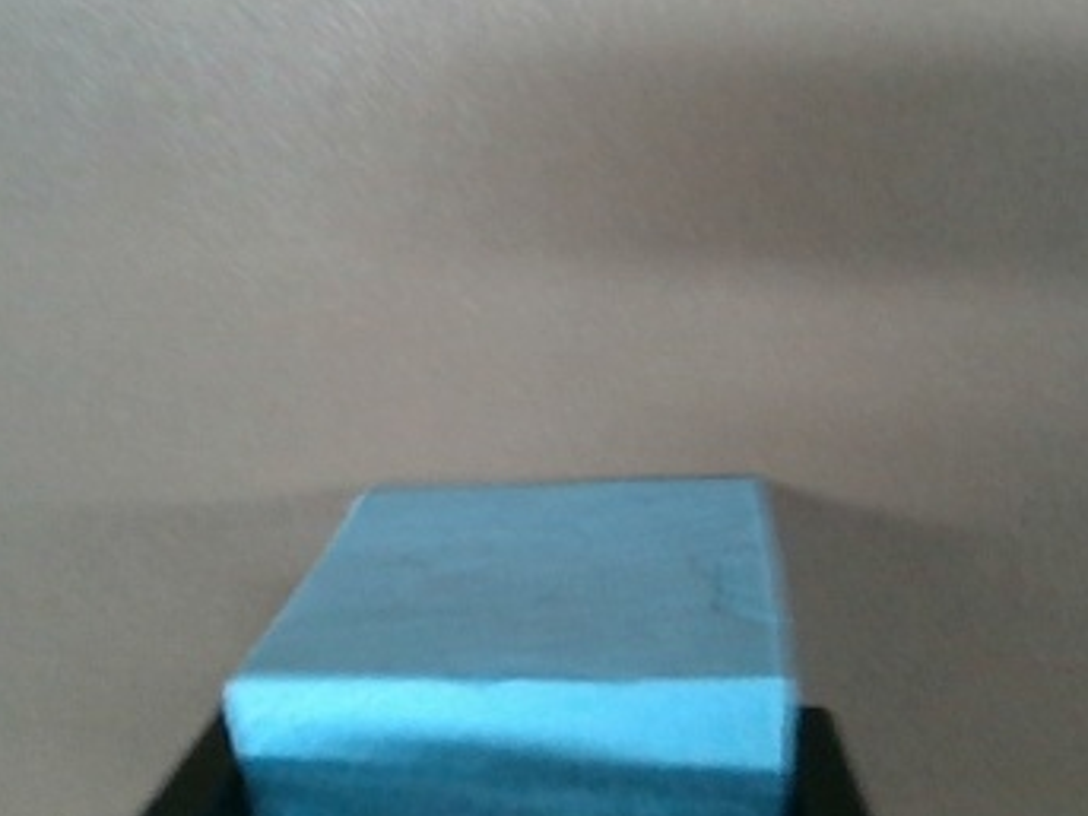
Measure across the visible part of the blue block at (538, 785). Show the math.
True size ≈ 5.8 cm
Endpoints: (252, 785), (785, 785)
Size in pixels = 785 − 252 = 533 px
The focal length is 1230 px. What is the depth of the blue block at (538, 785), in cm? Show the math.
Depth = focal length × true size ÷ size in pixels = 1230 × 5.8 ÷ 533 = 13.4 cm
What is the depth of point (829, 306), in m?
0.170
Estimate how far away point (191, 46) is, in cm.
16.8
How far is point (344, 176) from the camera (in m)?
0.170
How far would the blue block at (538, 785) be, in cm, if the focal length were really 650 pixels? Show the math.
Depth = focal length × true size ÷ size in pixels = 650 × 5.8 ÷ 533 = 7.1 cm
